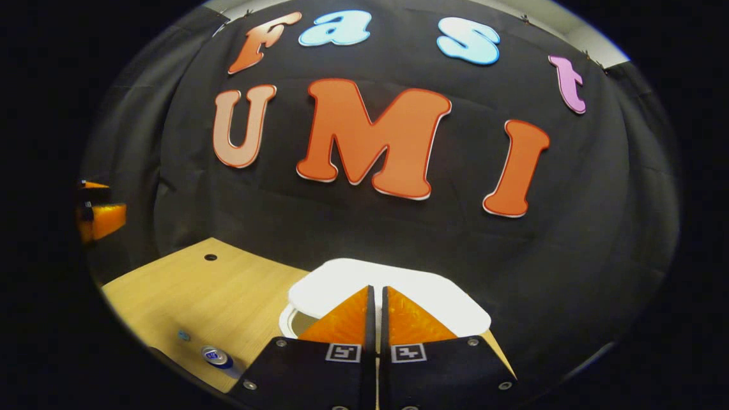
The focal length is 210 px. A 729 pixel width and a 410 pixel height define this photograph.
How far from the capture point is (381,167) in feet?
1.661

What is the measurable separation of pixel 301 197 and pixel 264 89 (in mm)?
407

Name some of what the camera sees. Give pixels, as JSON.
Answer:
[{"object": "pop can", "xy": [216, 356]}]

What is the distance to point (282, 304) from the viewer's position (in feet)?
1.627

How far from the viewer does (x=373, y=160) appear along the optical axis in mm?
503

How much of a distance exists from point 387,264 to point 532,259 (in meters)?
0.511

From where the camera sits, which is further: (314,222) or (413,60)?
(314,222)

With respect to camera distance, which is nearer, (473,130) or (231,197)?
(473,130)

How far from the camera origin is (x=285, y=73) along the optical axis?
452 mm

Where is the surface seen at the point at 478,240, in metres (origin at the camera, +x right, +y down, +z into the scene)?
(0.339, 0.122, 0.533)

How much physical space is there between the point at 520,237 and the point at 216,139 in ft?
3.642

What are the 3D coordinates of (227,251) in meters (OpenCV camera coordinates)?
(-0.575, 0.221, 0.695)

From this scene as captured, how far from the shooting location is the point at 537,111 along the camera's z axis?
0.364 meters

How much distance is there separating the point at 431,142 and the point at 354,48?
1.234 ft

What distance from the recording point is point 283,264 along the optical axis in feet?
2.315

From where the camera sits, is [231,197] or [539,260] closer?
[539,260]

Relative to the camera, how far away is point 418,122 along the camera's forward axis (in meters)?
0.450

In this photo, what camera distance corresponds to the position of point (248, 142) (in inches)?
21.53
